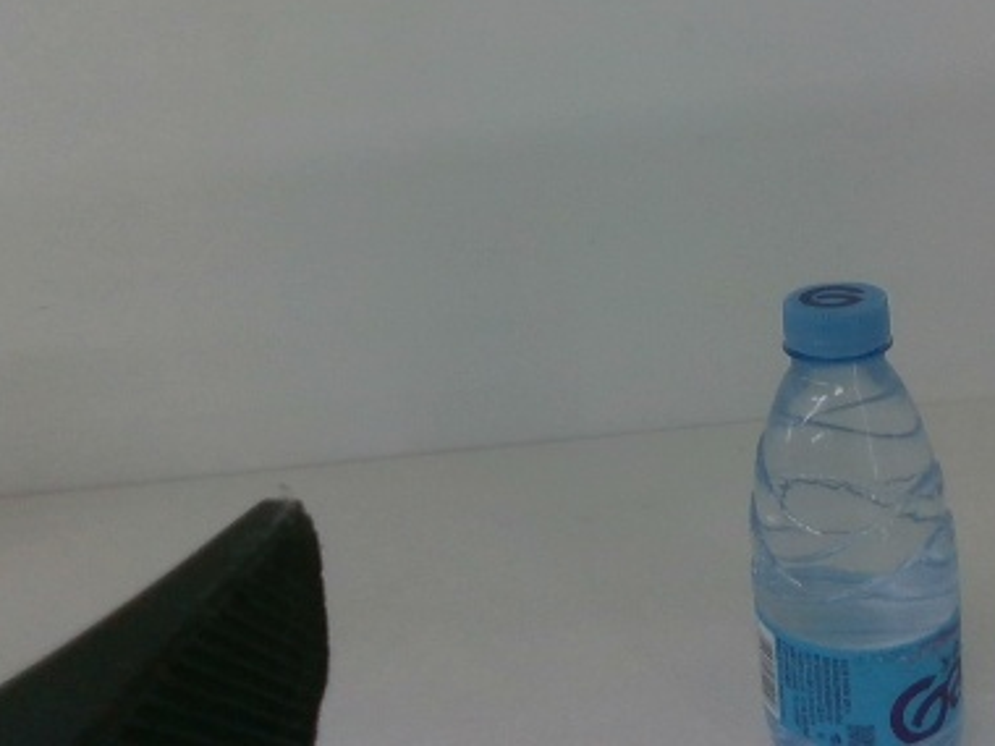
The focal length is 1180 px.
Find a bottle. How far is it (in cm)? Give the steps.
Pixel: (849, 519)
Edges: (753, 518), (949, 512)
Size in pixels = √((949 − 753)² + (518 − 512)²) = 196 px
True size ≈ 6.1 cm
Depth = focal length × true size / size in pixels = 1180 × 6.1 / 196 = 36.7 cm
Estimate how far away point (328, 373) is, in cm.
66.4
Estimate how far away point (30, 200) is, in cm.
63.3
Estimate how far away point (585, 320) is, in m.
0.651
